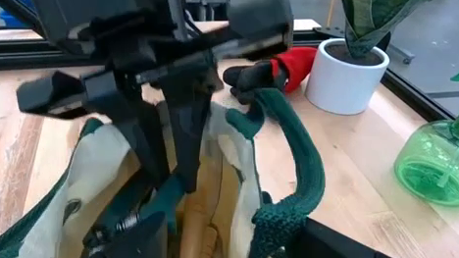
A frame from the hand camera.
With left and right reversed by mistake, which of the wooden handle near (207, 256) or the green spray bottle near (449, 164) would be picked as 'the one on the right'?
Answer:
The wooden handle
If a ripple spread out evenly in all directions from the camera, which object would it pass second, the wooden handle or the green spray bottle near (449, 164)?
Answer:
The green spray bottle
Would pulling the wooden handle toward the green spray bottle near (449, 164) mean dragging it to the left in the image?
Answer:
No
